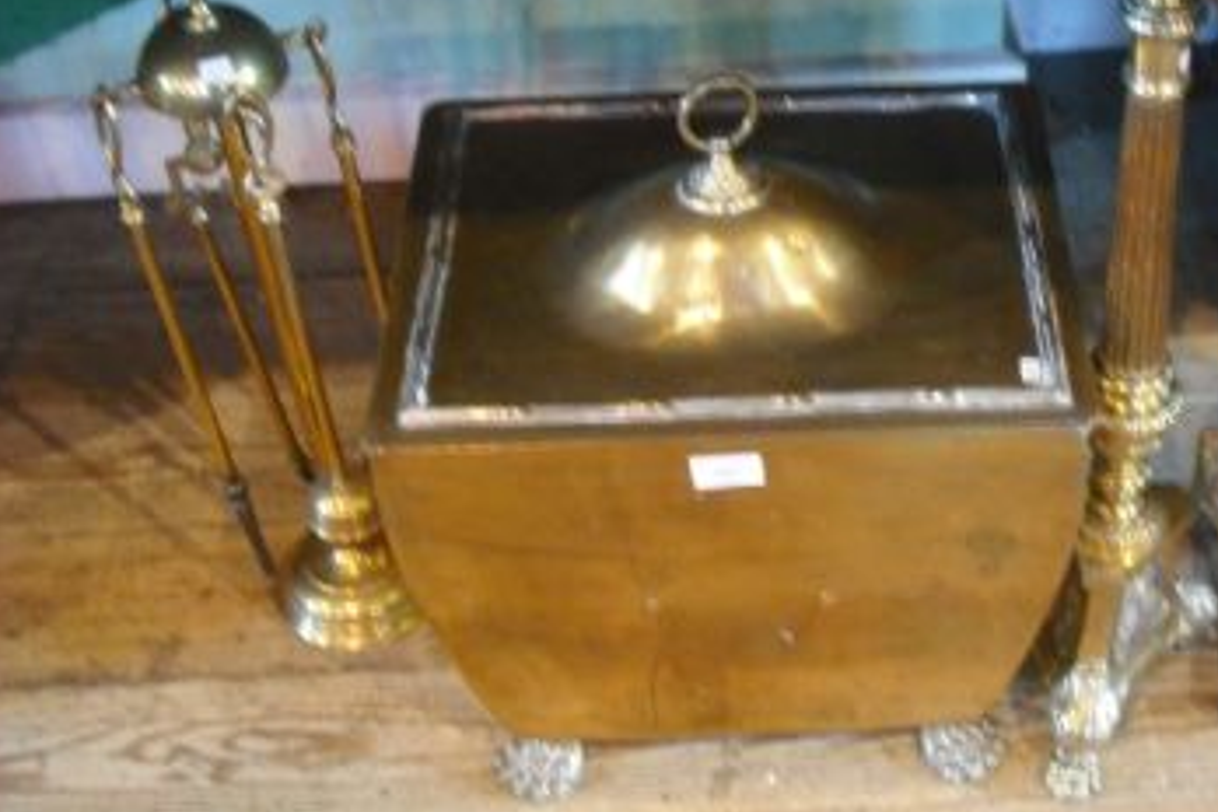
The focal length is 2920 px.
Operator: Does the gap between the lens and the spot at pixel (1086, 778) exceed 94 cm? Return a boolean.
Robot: True
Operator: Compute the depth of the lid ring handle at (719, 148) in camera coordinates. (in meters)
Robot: 1.601 m from the camera.
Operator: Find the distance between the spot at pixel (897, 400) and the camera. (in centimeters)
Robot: Depth: 156.2 cm.
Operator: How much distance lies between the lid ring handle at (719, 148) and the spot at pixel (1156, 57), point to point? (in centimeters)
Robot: Close to 26.8 cm.
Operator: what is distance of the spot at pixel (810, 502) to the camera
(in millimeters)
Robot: I'd estimate 1595 mm.
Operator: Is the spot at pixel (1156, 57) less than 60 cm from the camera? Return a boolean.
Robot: False
